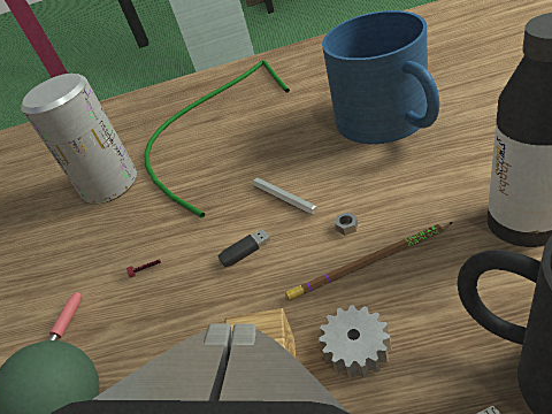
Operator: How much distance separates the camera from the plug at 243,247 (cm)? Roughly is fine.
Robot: 39 cm
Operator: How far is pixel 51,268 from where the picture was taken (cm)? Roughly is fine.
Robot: 44 cm
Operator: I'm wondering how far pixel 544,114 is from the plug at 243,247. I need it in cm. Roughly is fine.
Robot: 23 cm
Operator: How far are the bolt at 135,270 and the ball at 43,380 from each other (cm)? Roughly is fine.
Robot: 14 cm
